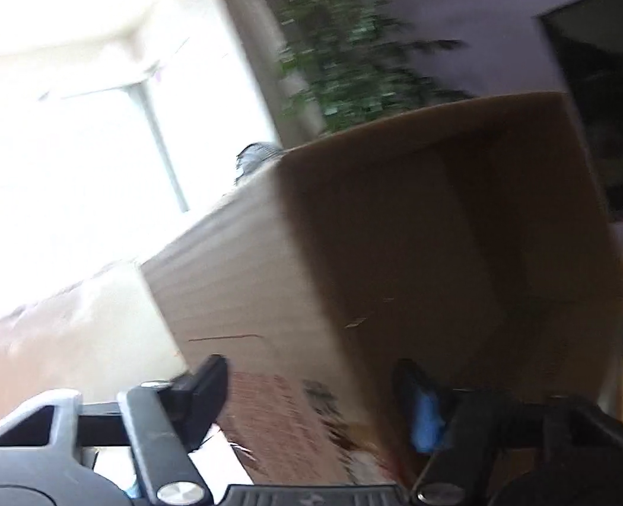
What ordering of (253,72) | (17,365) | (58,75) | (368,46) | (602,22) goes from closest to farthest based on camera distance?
(602,22) → (368,46) → (253,72) → (17,365) → (58,75)

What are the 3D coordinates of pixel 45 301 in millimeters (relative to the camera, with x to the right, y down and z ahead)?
(-1640, 292, 2384)

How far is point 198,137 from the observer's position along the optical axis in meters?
2.953

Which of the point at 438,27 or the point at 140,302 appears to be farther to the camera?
the point at 140,302

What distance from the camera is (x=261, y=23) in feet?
5.524

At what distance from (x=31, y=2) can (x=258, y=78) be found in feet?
5.460

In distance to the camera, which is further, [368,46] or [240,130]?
[240,130]

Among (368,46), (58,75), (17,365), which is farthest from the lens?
(58,75)

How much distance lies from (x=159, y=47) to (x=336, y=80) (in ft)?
6.783

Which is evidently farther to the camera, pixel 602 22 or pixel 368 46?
pixel 368 46

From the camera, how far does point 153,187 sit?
3085 mm

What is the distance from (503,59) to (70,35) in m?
2.796

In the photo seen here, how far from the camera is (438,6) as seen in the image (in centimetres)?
149.3

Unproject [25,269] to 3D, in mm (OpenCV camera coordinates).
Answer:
(-1795, 95, 2376)

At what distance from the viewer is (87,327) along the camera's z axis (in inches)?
99.78

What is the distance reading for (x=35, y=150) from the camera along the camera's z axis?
253.4 centimetres

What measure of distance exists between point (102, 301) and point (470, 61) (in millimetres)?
2482

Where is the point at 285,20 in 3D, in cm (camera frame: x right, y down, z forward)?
(-11.0, -98.2, 169.3)

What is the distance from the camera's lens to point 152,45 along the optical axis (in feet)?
9.198

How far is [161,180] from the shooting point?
314.2cm

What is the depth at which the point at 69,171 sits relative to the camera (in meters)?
2.673

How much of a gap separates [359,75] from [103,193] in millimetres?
2202

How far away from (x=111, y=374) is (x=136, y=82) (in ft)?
7.128
